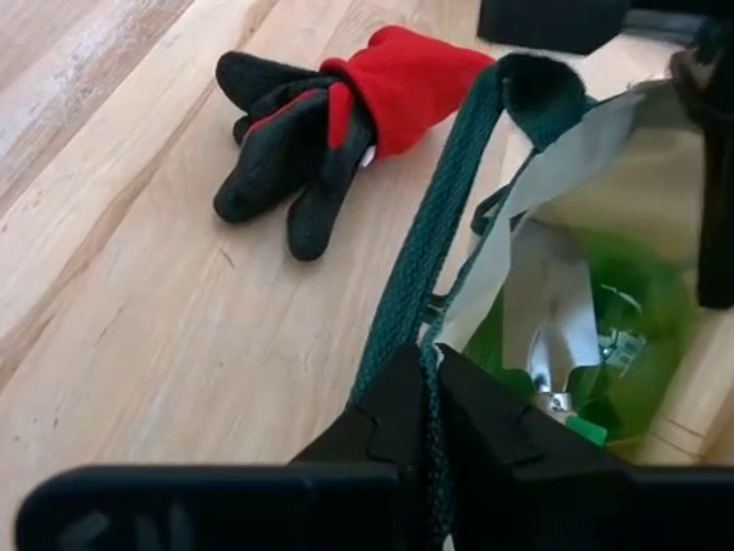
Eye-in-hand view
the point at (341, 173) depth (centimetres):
25.4
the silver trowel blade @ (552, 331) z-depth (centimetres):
18.4
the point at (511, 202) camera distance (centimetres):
13.6
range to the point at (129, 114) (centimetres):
28.0
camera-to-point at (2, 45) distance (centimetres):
28.3
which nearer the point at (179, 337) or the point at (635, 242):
point at (635, 242)
